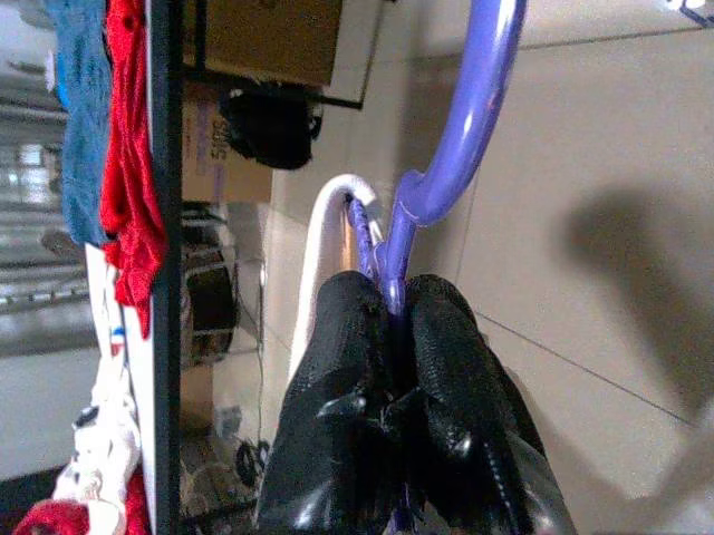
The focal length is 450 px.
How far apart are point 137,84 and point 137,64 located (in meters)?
0.020

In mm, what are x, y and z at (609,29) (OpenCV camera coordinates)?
(413, -378, 721)

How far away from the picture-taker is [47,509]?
2.560 ft

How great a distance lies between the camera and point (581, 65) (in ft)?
2.496

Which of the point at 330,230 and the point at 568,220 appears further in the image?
the point at 568,220

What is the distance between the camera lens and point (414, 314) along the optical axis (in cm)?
7.9

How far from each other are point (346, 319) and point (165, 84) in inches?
17.64

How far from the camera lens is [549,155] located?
2.689 feet

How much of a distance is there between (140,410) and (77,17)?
50.0 cm

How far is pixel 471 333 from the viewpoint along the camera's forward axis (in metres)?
0.073

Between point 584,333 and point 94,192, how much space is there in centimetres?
78.5

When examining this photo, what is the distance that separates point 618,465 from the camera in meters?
0.739

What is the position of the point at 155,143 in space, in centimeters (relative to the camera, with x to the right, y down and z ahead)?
(-19.8, -12.1, 45.0)

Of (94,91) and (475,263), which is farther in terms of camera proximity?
(475,263)

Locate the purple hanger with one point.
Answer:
(468, 123)

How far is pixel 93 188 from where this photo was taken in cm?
55.2

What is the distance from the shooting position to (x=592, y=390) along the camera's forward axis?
774 millimetres
